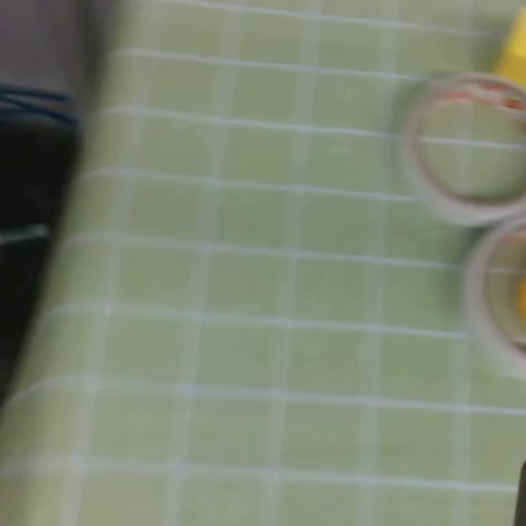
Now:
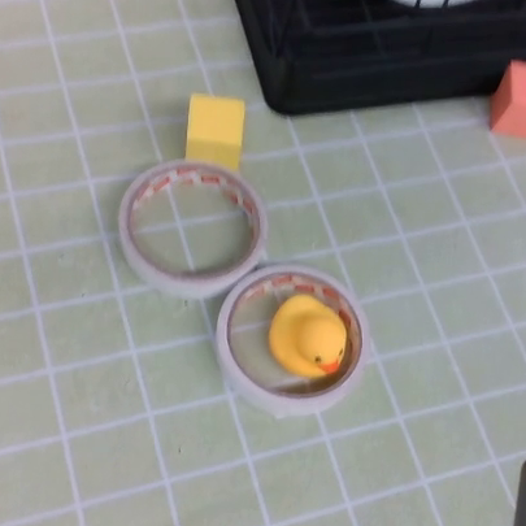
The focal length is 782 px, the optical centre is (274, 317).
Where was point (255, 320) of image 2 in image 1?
[513, 265]
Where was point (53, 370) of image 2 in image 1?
[297, 255]
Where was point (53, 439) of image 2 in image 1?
[278, 322]
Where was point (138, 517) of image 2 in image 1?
[336, 424]
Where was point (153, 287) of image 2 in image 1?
[418, 201]
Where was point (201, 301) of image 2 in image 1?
[462, 229]
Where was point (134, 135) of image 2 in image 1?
[445, 38]
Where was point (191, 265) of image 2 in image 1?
[464, 188]
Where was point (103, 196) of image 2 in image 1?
[398, 94]
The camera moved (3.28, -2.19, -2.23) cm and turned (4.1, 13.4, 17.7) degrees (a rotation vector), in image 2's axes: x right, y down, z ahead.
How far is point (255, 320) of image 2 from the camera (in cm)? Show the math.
In image 1: (513, 265)
Lens distortion: small
Without the rotation = (513, 265) rotated by (-4.1, -13.4, -17.7) degrees = (308, 282)
Parallax in x = 308 - 255 = 53 px
Pixels from centre = 308 - 274 = 34 px
Depth = (focal length * move right - pixels from centre * move ahead) / parallax = (782 * 3.28 - 34 * (-2.23)) / 53 = (2564.96 - (-75.82)) / 53 = 2640.78 / 53 = 49.8 cm
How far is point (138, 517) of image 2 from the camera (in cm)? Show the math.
In image 1: (336, 424)
Lens distortion: small
Without the rotation = (336, 424) rotated by (-4.1, -13.4, -17.7) degrees = (194, 486)
Parallax in x = 194 - 138 = 56 px
Pixels from centre = 194 - 274 = -80 px
Depth = (focal length * move right - pixels from centre * move ahead) / parallax = (782 * 3.28 - (-80) * (-2.23)) / 56 = (2564.96 - 178.4) / 56 = 2386.56 / 56 = 42.6 cm
